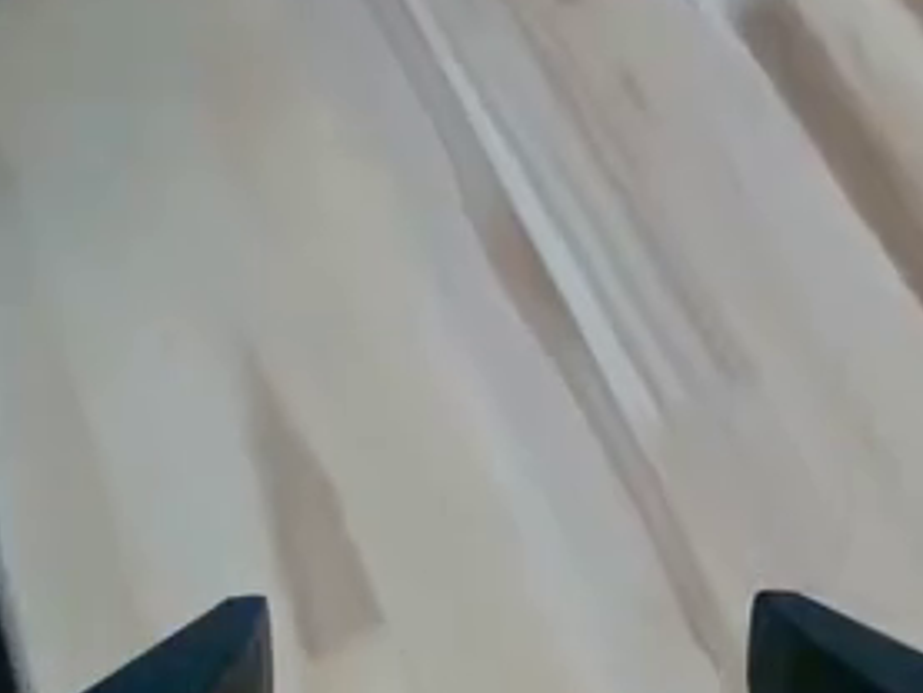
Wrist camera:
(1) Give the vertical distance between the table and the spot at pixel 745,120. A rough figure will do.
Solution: 0 centimeters
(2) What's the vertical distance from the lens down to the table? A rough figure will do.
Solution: 31 centimeters
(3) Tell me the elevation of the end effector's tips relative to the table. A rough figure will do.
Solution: 21 centimeters
